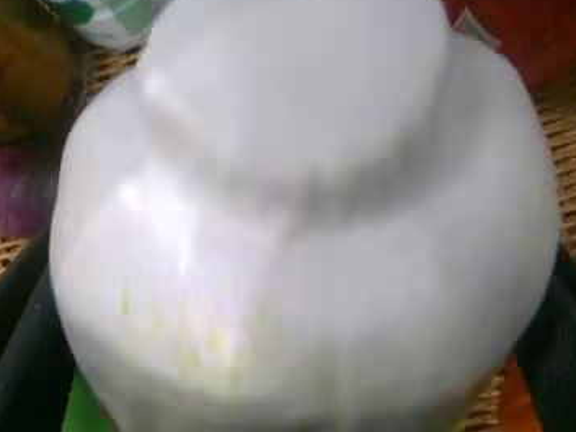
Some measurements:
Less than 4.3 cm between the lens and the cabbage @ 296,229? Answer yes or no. No
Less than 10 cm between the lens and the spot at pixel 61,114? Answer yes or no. No
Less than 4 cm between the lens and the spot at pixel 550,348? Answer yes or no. No
